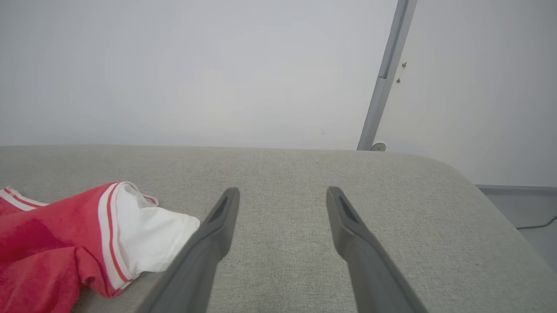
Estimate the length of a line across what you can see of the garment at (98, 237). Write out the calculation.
Actual span ≈ 10.0 cm
Endpoints: (96, 187), (101, 294)
Apparent span = √((101 − 96)² + (294 − 187)²) = 107 px
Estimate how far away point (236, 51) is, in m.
0.465
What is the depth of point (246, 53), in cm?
46.6
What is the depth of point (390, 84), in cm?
56.2
